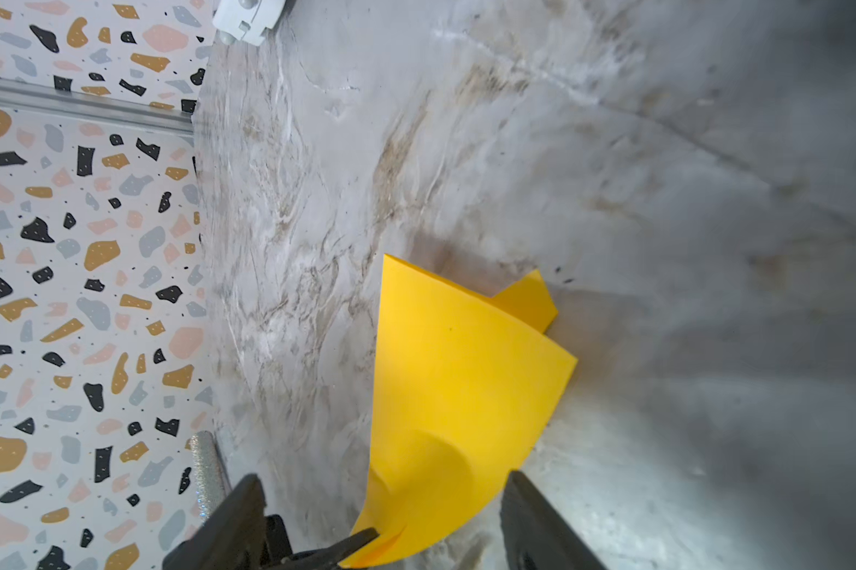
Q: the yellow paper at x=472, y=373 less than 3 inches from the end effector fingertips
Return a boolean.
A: true
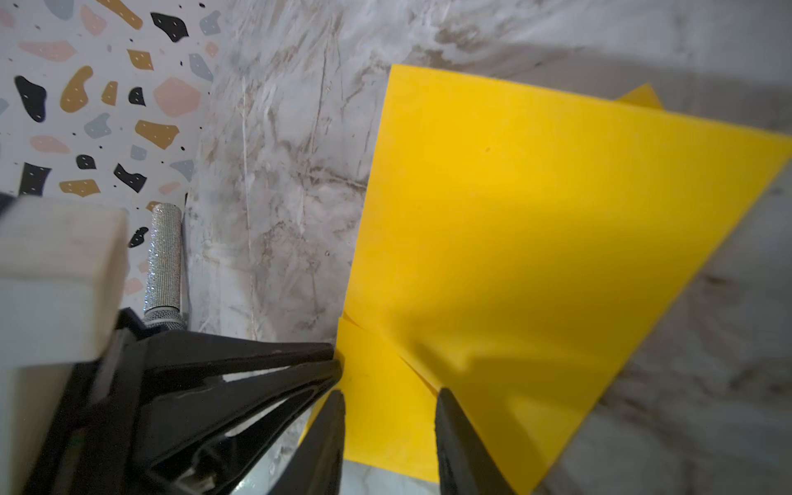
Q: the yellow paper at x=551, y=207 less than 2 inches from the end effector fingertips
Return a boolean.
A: false
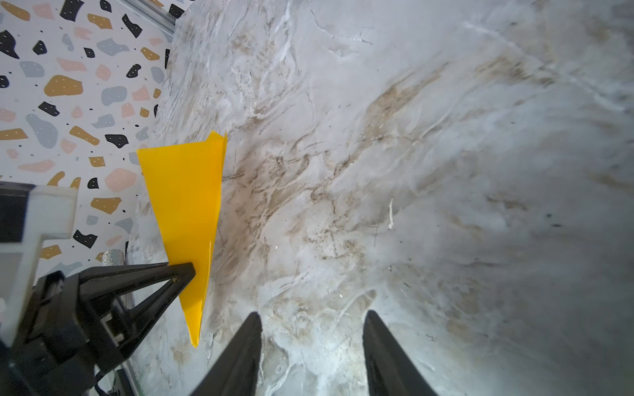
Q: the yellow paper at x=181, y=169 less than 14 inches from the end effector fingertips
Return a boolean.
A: true
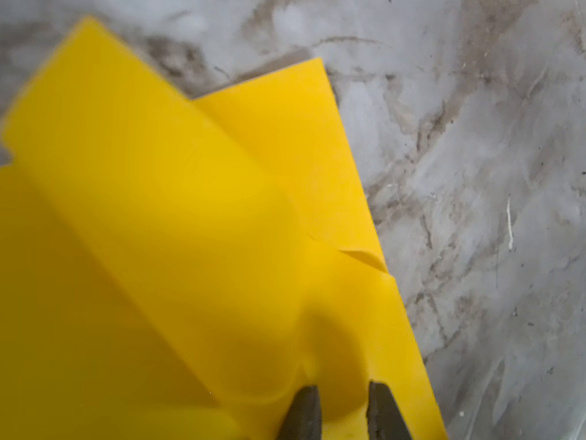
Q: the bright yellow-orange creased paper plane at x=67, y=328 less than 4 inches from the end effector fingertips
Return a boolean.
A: true
